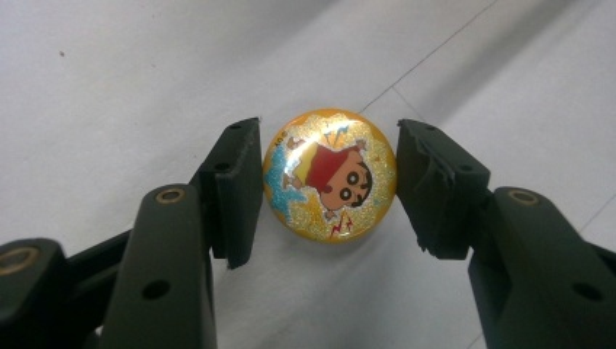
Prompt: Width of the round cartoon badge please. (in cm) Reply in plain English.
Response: The round cartoon badge is roughly 4.1 centimeters across.

